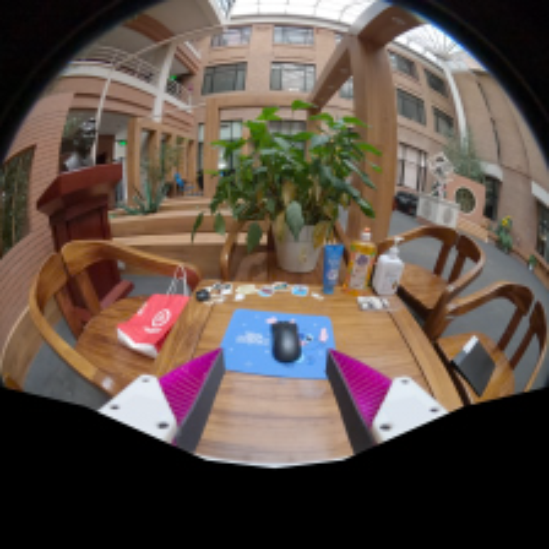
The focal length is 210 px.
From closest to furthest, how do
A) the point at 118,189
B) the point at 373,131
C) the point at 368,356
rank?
the point at 368,356 → the point at 373,131 → the point at 118,189

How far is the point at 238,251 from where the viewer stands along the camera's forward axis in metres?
1.657

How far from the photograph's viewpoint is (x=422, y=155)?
577.3 centimetres

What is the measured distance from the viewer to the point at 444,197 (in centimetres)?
498.3

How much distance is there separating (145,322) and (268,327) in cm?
49.3

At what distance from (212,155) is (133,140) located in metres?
2.234

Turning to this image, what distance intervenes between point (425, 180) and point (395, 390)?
913.3 cm

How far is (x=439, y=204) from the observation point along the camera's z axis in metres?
4.102

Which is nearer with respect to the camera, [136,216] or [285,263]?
[285,263]

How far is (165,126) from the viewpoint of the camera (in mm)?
4456

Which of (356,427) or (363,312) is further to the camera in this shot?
(363,312)

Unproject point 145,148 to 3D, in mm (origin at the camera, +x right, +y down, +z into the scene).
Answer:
(-3622, -3527, 4384)

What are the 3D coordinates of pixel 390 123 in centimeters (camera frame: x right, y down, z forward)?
(94.0, -121.6, 120.4)

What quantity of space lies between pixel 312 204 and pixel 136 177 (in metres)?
5.143

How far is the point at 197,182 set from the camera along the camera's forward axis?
666.7cm

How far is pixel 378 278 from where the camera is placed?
0.647 metres

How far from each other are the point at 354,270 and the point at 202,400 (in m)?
0.605

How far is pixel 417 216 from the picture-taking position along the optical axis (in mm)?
5077

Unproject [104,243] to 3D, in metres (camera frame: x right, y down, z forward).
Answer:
(-0.814, -0.143, 0.768)

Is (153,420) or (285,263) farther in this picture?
(285,263)

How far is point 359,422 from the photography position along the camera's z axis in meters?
0.074

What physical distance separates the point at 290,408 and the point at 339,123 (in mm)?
1092

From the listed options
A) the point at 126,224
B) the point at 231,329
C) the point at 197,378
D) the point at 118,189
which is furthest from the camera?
the point at 118,189
